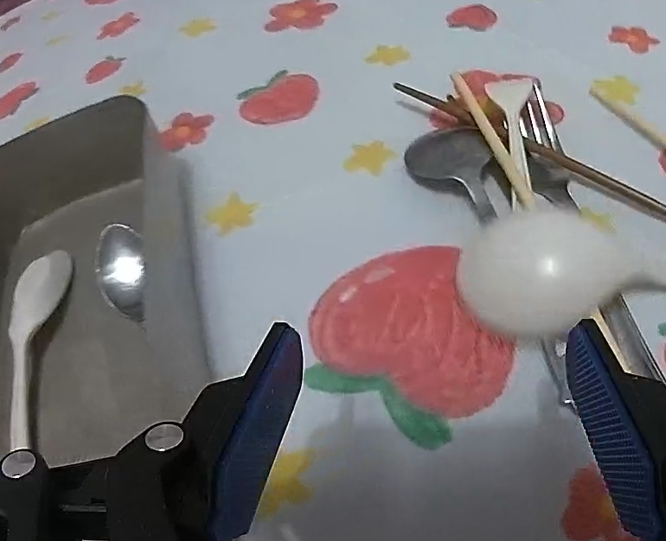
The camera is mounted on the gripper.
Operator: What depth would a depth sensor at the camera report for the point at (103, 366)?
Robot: 215 millimeters
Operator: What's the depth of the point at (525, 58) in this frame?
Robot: 287 millimeters
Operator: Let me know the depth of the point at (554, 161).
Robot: 225 millimeters
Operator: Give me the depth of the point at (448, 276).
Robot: 212 millimeters
